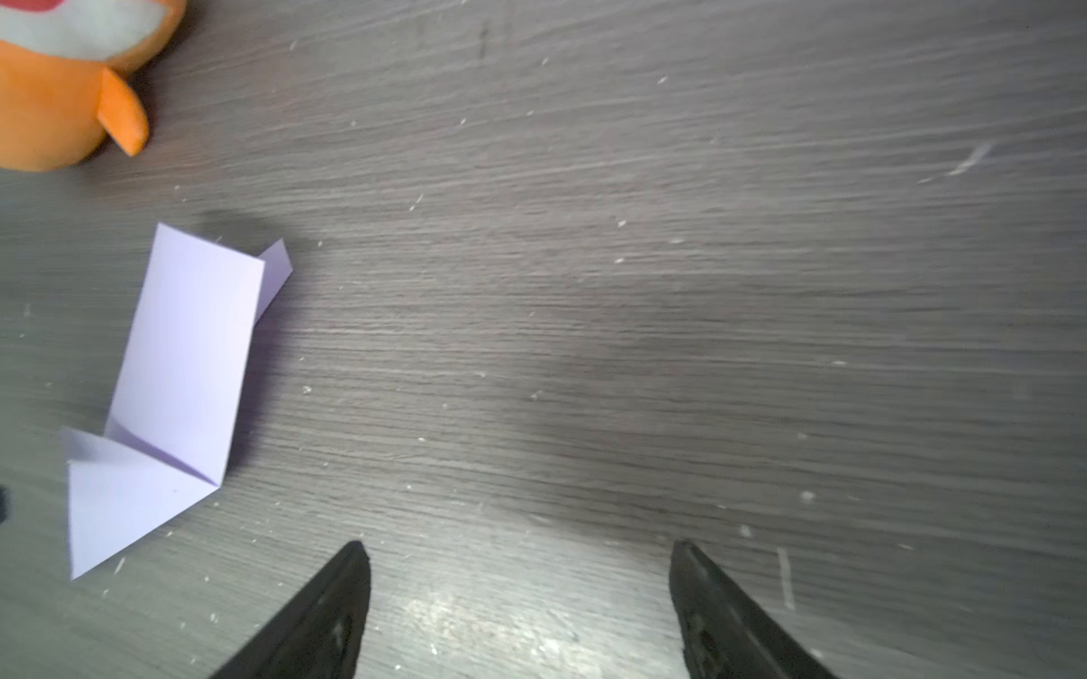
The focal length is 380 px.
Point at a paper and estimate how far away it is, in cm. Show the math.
Location: (177, 365)
Edges: (110, 556), (212, 243)
Size in the image = √((212 − 110)² + (556 − 243)²) = 329 px
Physical size ≈ 18.2 cm
Distance from the camera = focal length × physical size ÷ size in the image = 380 × 18.2 ÷ 329 = 21.0 cm
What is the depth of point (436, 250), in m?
0.176
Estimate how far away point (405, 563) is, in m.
0.160
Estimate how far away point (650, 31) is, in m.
0.158
